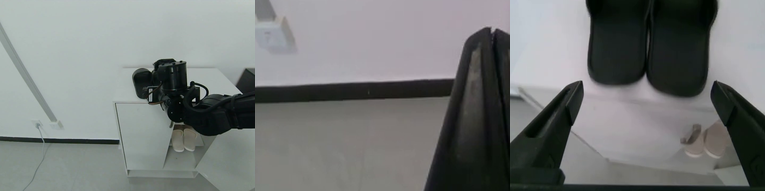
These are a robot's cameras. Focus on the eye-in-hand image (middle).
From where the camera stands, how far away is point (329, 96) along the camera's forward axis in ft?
3.410

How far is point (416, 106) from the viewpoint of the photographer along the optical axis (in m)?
1.008

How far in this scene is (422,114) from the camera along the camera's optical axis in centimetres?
99.2

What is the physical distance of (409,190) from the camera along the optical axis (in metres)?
0.894

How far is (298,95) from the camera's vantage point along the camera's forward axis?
1.043 m

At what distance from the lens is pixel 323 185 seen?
934 millimetres

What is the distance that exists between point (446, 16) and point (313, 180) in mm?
478

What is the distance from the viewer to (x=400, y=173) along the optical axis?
91.8cm

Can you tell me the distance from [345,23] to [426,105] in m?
0.301

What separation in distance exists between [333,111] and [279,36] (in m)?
0.255

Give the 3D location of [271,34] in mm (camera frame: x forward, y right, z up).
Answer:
(863, -229, 131)

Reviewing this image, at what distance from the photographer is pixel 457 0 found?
783mm

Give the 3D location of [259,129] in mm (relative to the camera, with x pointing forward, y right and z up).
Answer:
(1042, -297, -79)

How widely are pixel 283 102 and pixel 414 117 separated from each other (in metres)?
0.341

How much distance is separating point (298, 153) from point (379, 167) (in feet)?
0.649

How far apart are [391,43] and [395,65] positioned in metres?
0.072

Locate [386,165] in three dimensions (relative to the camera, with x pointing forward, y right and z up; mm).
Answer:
(934, 12, -160)

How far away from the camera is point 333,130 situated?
100.8cm
